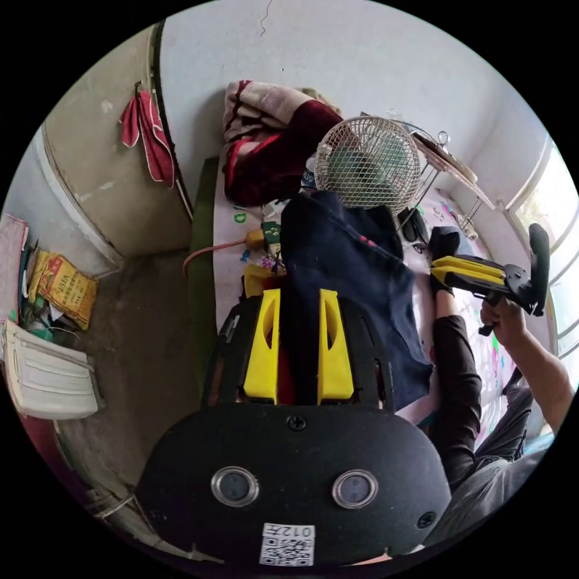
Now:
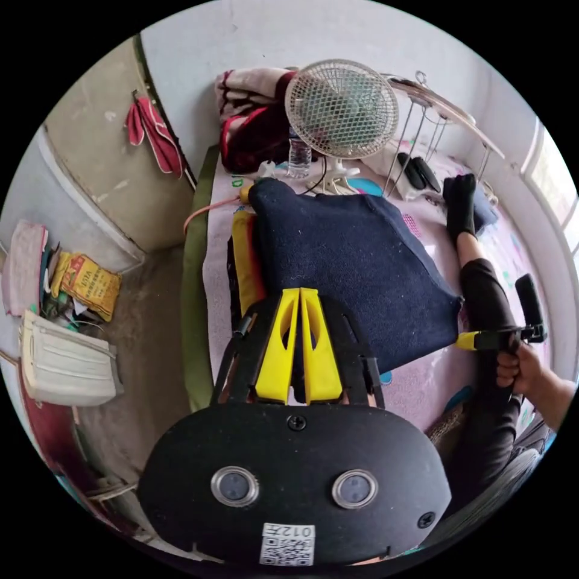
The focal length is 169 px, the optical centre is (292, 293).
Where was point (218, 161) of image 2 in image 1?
[217, 184]
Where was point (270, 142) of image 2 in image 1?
[275, 174]
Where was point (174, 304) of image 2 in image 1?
[154, 319]
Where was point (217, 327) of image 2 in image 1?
hidden
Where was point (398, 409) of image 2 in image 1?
hidden
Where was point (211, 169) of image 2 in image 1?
[209, 191]
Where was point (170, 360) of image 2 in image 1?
[153, 377]
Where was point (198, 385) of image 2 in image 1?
hidden
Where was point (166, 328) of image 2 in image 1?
[146, 343]
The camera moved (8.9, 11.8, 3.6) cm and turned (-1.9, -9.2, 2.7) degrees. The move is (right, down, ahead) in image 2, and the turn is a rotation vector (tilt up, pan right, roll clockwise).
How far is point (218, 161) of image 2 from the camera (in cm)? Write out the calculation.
Same point in image 1: (217, 184)
Lens distortion: too large to triangulate
Depth by eye: about 57.6 cm
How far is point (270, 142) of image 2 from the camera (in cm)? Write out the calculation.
Same point in image 1: (275, 174)
Lens distortion: too large to triangulate
Depth by eye: about 48.7 cm
